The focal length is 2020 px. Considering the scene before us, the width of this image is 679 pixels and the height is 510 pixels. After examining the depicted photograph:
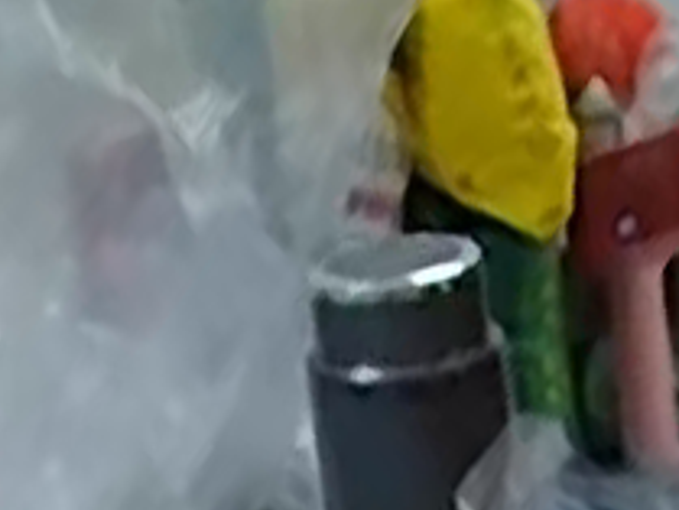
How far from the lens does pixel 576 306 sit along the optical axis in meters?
2.241

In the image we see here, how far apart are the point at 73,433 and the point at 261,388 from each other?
8.4 cm

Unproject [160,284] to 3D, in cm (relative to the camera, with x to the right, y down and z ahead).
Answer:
(-7.2, 1.2, 81.5)

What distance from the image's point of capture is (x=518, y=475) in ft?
2.366

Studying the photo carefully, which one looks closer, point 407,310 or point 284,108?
point 407,310

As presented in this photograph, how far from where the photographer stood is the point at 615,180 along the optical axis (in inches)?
91.15

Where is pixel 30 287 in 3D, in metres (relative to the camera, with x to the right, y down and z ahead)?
(-0.126, 0.013, 0.827)

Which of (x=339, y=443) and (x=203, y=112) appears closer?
(x=339, y=443)

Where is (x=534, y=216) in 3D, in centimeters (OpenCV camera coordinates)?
(20.0, -4.0, 207.9)

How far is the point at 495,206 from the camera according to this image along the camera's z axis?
6.809ft

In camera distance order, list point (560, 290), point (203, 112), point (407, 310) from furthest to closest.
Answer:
1. point (560, 290)
2. point (203, 112)
3. point (407, 310)

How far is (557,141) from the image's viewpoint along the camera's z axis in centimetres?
208.0

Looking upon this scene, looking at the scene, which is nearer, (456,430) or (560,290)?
(456,430)

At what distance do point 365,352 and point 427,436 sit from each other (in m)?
0.037

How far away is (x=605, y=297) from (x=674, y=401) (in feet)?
0.537

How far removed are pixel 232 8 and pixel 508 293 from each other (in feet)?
4.417

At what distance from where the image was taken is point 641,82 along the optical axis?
2291 mm

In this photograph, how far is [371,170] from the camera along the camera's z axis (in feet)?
6.744

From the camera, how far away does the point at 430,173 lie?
82.47 inches

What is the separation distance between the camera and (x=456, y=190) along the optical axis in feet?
6.807

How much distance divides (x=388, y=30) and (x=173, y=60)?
91 millimetres

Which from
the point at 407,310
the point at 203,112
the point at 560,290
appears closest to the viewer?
the point at 407,310

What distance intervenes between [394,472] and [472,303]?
0.068 meters
